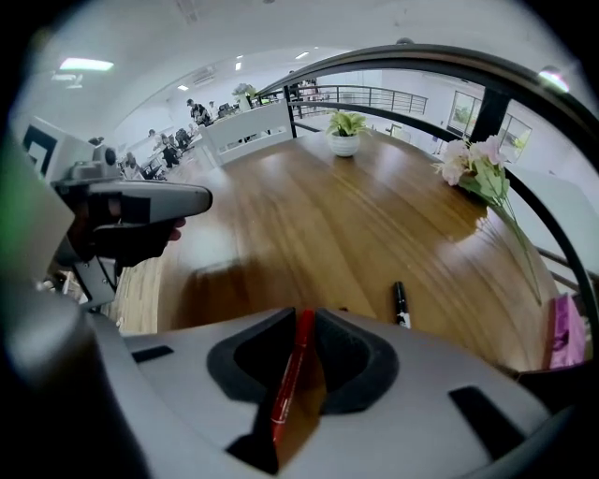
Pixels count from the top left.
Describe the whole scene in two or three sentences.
A gripper holds a slim pen-like object above a wooden table, with another gripper on the left. A potted plant, some flowers and a marker are on the table. Behind it are a curved dark railing and a bright room with people in the distance.
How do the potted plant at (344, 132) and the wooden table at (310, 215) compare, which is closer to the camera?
wooden table
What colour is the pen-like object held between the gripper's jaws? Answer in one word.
Red
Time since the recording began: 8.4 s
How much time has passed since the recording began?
8.4 seconds have passed since the recording began.
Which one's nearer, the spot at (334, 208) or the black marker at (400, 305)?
black marker at (400, 305)
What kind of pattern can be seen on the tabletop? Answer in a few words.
Streaky wood grain
